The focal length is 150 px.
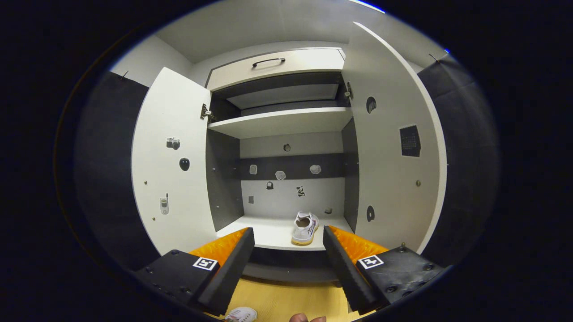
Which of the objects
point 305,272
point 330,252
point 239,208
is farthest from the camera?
point 239,208

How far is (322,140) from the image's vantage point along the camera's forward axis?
64.7 cm

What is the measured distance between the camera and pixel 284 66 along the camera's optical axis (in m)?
0.363

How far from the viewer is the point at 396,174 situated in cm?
16.9

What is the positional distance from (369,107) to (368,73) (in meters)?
0.082

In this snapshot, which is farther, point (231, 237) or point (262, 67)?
point (262, 67)

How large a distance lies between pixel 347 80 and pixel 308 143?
15.13 inches

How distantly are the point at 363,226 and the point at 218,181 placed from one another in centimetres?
51.1

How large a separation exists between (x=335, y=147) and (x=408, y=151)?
1.673 ft

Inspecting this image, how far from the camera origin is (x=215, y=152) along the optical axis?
1.617 feet

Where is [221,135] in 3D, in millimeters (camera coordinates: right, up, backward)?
(-266, 133, -531)

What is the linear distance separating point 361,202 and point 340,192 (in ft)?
0.989

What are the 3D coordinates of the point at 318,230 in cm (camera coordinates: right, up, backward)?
(12.3, -28.6, -48.8)

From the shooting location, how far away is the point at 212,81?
394 millimetres

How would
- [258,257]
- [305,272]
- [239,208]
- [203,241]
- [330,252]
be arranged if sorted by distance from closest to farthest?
[330,252] → [203,241] → [305,272] → [258,257] → [239,208]

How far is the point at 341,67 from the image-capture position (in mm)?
335

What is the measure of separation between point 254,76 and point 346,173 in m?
0.550

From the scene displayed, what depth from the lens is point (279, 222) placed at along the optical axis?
592 mm

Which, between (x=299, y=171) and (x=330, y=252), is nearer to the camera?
(x=330, y=252)

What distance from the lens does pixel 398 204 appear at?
0.514 feet

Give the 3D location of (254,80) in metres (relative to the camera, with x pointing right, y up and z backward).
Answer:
(-0.106, 0.317, -0.390)

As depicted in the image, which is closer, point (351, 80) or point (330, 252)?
point (330, 252)

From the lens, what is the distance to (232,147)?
621mm
